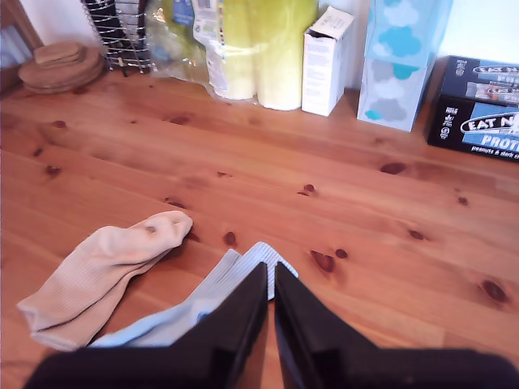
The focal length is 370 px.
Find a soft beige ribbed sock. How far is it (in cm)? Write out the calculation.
Position in the image: (78, 299)
Edges: (79, 244), (123, 290)
Size in pixels = sqrt((123 - 79)**2 + (290 - 244)**2) = 64 px
Actual size ~ 8.2 cm
Distance from the camera = focal length * actual size / size in pixels = 370 * 8.2 / 64 = 47.4 cm
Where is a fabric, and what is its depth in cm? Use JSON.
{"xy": [160, 328], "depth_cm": 37.5}
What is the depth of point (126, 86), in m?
0.826
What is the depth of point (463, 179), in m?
0.554
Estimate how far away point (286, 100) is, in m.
0.704
